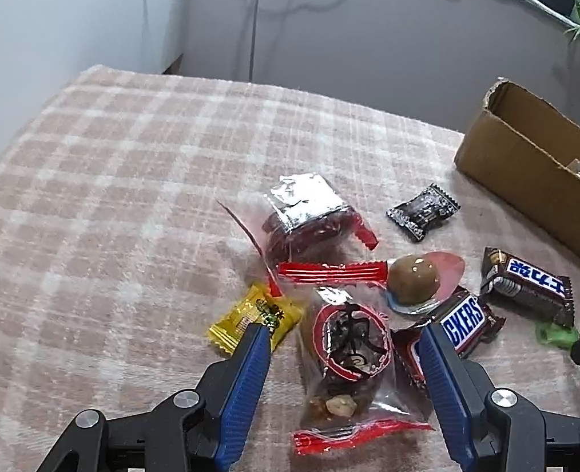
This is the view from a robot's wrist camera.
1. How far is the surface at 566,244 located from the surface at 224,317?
28.1 cm
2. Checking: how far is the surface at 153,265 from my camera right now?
16.9 cm
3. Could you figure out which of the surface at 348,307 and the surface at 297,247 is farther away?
The surface at 297,247
